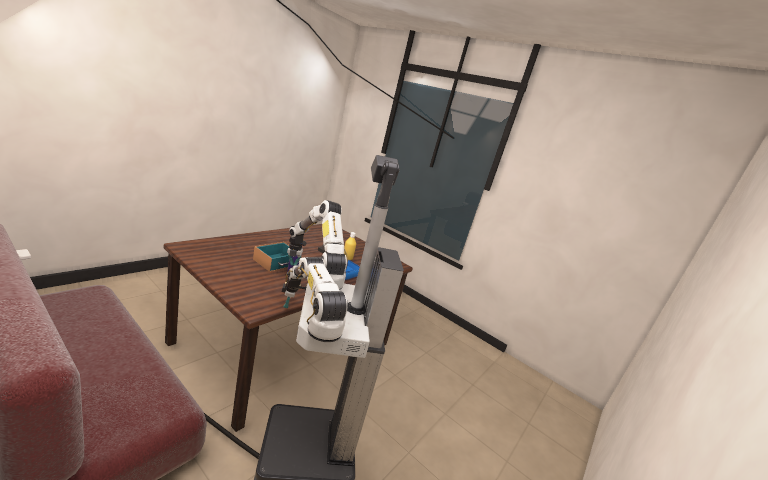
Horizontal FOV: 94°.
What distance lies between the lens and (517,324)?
10.659ft

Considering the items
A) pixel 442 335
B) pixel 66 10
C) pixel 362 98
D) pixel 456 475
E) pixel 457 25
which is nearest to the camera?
pixel 456 475

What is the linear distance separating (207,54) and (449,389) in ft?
10.598

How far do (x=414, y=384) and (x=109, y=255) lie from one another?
2.638 m

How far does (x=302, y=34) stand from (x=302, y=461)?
11.432 ft

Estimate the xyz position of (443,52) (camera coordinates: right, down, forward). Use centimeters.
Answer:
(55.4, -174.7, 334.9)

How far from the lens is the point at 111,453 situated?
1.453 m

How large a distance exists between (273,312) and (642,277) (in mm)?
2582

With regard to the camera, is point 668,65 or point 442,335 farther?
point 442,335

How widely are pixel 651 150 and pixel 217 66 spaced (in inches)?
132.56

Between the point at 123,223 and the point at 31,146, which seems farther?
the point at 123,223

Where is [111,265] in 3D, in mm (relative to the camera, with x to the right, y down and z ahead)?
(-2227, 208, 2937)

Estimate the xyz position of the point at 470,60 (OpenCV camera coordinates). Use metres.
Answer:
(0.771, -1.600, 3.203)

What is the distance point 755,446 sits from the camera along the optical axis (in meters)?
0.709

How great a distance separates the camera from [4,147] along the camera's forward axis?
222.1cm

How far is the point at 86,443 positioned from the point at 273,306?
2.932 feet

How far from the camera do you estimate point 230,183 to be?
3.470 m

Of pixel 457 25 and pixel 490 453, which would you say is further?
pixel 457 25

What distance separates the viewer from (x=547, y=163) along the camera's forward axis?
2923 mm

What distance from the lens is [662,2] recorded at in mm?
1634

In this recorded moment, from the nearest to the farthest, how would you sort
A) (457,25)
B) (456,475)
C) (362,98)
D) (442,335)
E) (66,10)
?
(456,475) → (66,10) → (457,25) → (442,335) → (362,98)

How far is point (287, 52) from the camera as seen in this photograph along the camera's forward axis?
337.9 centimetres

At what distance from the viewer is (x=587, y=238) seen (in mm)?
2815
